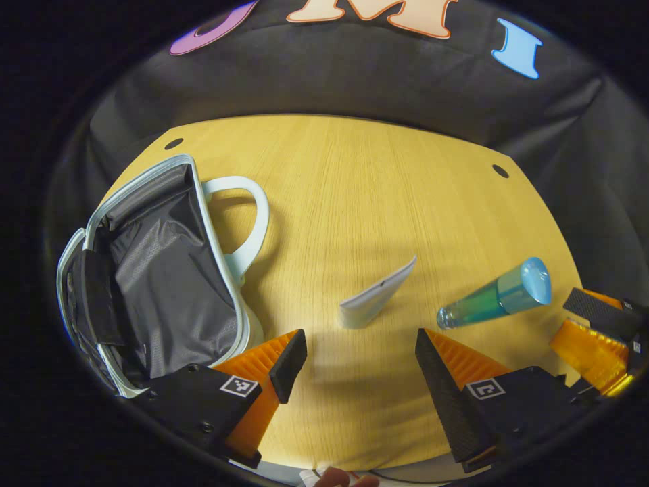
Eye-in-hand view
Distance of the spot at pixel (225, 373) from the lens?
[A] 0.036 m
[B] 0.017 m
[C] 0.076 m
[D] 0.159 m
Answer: C
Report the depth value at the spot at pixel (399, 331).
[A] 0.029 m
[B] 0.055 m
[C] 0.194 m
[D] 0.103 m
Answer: C
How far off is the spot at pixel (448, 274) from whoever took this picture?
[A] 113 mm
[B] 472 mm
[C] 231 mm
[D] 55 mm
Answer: C
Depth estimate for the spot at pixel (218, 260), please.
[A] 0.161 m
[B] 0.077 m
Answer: A
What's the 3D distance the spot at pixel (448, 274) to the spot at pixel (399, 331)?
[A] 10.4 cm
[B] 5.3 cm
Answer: A
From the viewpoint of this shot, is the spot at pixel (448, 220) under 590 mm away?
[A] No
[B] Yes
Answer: B
